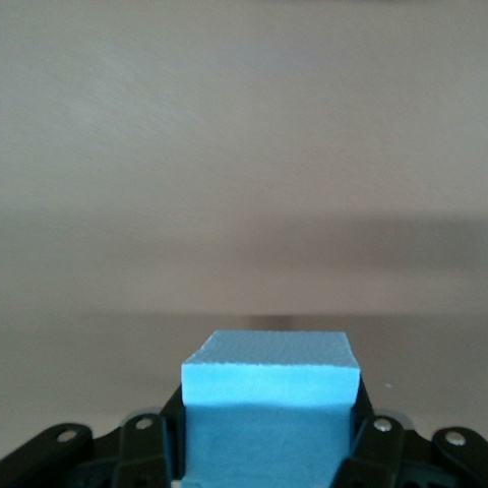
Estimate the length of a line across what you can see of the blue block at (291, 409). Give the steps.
Actual size ≈ 5.3 cm
Endpoints: (186, 409), (350, 409)
Size in the image = 350 - 186 = 164 px
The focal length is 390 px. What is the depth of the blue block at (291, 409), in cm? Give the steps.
Depth = focal length × actual size / size in the image = 390 × 5.3 / 164 = 12.6 cm
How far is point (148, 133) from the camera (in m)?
0.20
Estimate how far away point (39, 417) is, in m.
0.23
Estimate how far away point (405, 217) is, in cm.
21.6
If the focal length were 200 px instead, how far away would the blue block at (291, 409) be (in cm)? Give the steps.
Depth = focal length × actual size / size in the image = 200 × 5.3 / 164 = 6.5 cm
